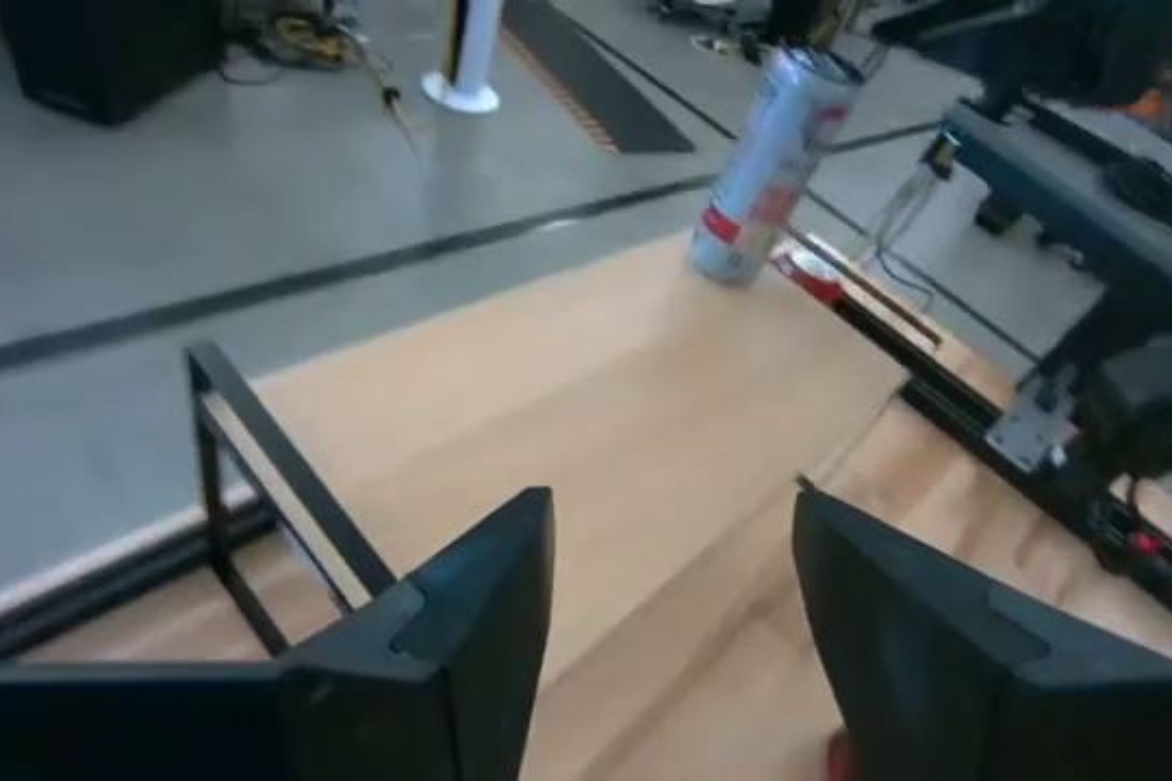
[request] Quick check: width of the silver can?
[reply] Just about 53 millimeters.
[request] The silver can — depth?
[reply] The depth is 446 millimeters.
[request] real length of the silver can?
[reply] 158 millimeters end to end.
